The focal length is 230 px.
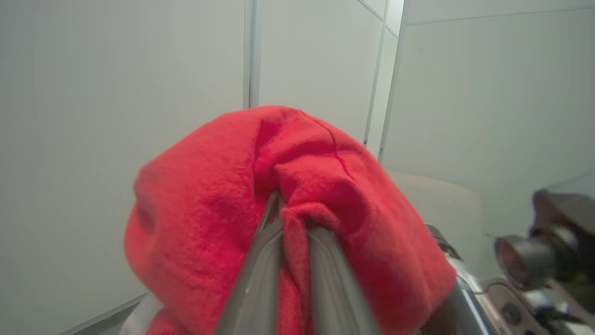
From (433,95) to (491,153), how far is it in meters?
0.353

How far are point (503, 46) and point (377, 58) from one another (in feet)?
1.741

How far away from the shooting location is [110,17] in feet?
1.484

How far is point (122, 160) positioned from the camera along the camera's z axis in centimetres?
53.6

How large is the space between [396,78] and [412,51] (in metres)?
0.136

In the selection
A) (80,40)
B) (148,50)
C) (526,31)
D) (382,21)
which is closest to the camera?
(80,40)

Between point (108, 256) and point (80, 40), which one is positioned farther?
point (108, 256)

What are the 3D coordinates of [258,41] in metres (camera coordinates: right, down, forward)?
(-0.115, -0.369, 0.695)

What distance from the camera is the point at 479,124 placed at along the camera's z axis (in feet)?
3.152

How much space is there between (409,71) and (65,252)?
1.391 meters

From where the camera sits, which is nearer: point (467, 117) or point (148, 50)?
point (148, 50)

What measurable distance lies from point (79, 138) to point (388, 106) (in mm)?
1219

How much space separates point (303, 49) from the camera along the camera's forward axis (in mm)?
829

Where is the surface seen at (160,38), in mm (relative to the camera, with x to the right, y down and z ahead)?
(-326, -294, 535)

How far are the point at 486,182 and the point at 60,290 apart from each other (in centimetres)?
147.9

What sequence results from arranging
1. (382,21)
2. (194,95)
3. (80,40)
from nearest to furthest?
(80,40) → (194,95) → (382,21)

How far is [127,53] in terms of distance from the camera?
0.493 m

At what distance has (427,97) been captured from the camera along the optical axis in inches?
42.18

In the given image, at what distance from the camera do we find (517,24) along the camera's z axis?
818mm

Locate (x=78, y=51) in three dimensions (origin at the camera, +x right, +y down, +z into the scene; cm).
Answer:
(-43.0, -21.8, 42.7)

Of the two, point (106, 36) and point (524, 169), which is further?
point (524, 169)

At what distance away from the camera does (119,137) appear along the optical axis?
52.1cm

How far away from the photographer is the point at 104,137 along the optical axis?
19.57 inches
